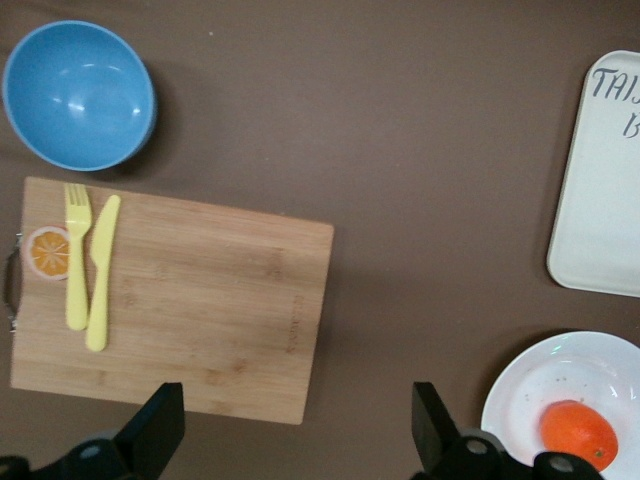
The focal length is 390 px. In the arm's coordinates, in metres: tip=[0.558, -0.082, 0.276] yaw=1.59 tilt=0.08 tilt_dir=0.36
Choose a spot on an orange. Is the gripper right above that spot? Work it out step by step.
Orange: pixel (579, 433)
Going straight down, the gripper lands at: (307, 261)
Gap right in the picture ≈ 0.297 m
Gap up in the picture ≈ -0.195 m
Picture right, in the arm's axes = (cos(yaw), sin(yaw)) = (cos(1.59), sin(1.59)) = (-0.019, 1.000)
Picture up, in the arm's axes = (-sin(yaw), cos(yaw)) = (-1.000, -0.019)
Move = gap right × picture right + gap up × picture up = 0.297 × (-0.019, 1.000) + (-0.195) × (-1.000, -0.019) = (0.189, 0.301) m
Goal = tip + move = (0.558, -0.082) + (0.189, 0.301) = (0.747, 0.219) m
Length of the move = √(0.189² + 0.301²) = 0.355 m
Lined up (within 0.02 m)? 0.355 ≥ 0.02, so no
